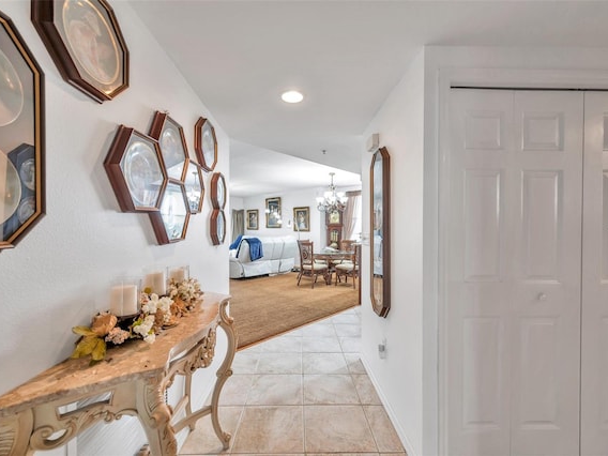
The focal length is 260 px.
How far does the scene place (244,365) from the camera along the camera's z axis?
2.39 meters

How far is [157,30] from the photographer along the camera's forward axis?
1210mm

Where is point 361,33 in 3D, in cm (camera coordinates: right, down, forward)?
(27, -93, 124)

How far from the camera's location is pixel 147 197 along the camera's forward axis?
1.13 m

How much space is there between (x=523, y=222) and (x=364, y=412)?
158cm

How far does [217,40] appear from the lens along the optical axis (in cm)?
128

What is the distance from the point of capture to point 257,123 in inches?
90.0

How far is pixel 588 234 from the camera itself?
1.36 m

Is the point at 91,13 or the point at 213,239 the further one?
the point at 213,239

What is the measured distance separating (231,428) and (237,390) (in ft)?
1.27

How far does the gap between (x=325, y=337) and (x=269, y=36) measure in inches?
114

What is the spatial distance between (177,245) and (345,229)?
242 inches

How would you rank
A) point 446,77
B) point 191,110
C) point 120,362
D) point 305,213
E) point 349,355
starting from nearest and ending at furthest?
point 120,362
point 446,77
point 191,110
point 349,355
point 305,213

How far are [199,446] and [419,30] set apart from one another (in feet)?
8.31

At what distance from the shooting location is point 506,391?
1353 mm

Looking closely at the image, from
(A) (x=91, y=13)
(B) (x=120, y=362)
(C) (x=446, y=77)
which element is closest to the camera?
(B) (x=120, y=362)

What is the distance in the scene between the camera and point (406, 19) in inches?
45.4

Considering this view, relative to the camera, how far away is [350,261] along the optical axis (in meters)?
6.08

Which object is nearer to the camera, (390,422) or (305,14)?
(305,14)

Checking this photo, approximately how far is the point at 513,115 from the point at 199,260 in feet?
6.74

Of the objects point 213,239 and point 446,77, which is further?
point 213,239

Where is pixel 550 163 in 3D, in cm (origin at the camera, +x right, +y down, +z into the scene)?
(129, -34, 135)

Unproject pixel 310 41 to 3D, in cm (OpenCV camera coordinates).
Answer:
(3, -93, 128)
